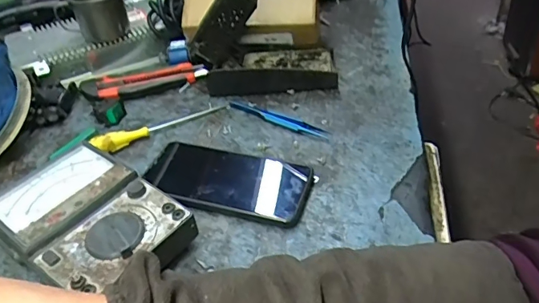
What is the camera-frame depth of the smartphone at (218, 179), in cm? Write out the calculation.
Opposite edges: (148, 168), (306, 203)
Real span across the view ≈ 15.9 cm
Apparent span = √((306 − 148)² + (203 − 168)²) = 162 px
Focal length ≈ 470 px
Distance = focal length × real span / apparent span = 470 × 15.9 / 162 = 46.1 cm
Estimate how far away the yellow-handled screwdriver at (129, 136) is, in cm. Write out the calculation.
Opposite edges: (88, 140), (228, 107)
Real span across the view ≈ 16.5 cm
Apparent span = √((228 − 88)² + (140 − 107)²) = 144 px
Distance = focal length × real span / apparent span = 470 × 16.5 / 144 = 53.9 cm
